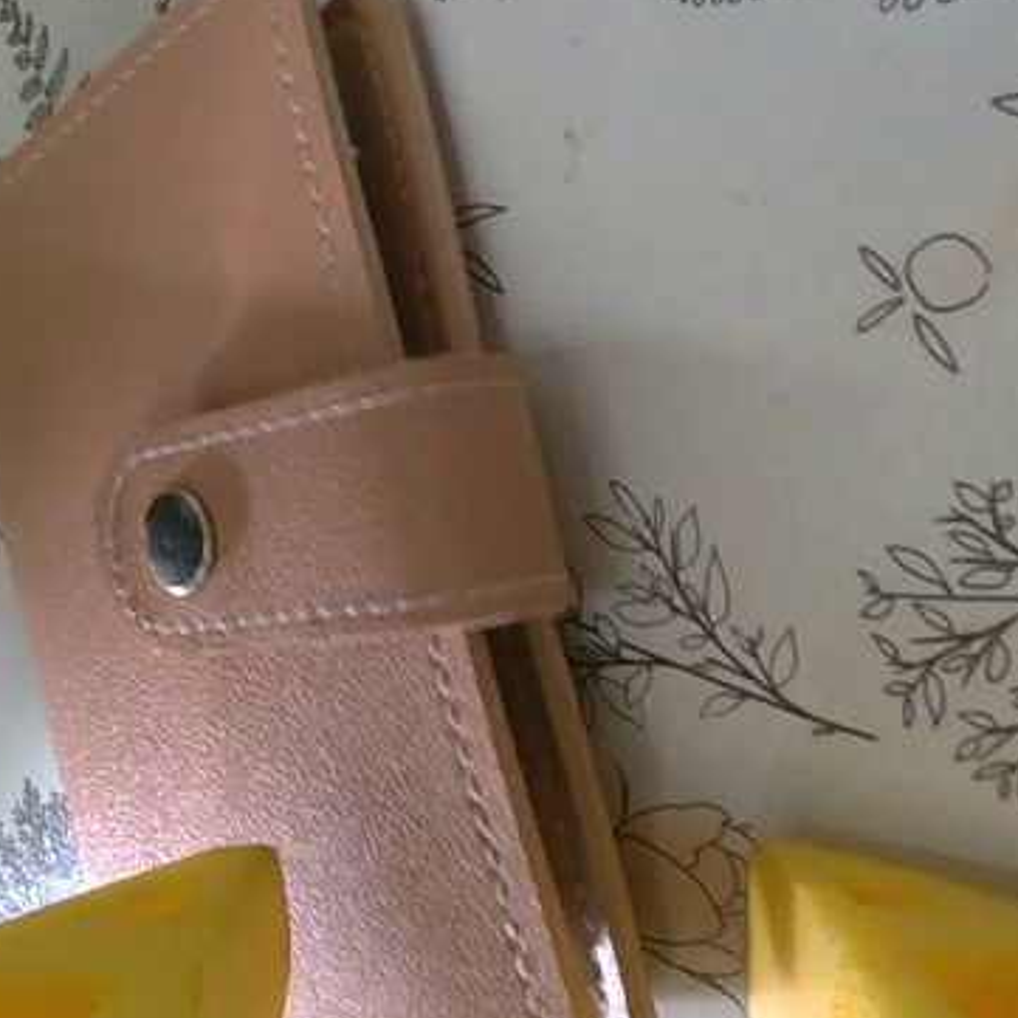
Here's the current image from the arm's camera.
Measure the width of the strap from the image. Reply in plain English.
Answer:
The strap is roughly 21 mm across.
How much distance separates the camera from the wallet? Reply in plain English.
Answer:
The distance between the camera and the wallet comes out to 103 mm.
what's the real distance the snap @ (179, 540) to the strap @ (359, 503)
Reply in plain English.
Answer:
The direct distance between the snap and the strap works out to 22 mm.
